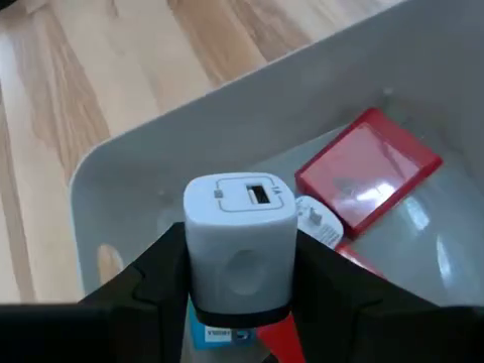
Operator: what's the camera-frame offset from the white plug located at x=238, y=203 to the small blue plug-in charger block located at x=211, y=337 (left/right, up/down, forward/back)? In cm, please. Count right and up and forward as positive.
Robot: [-0.5, -6.8, 7.3]
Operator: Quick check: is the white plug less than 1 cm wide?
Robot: No
